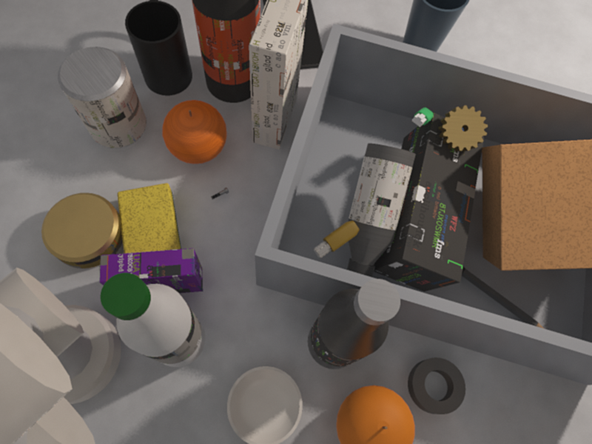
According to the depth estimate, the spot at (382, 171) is 50 cm from the camera.
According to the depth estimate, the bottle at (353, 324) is 37 cm from the camera.
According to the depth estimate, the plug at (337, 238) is 50 cm from the camera.
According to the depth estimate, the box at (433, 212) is 53 cm from the camera.
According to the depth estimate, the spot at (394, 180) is 51 cm from the camera.
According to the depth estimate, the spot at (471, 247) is 60 cm from the camera.
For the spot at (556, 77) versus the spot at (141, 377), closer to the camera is the spot at (141, 377).
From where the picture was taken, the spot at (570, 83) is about 71 cm away.
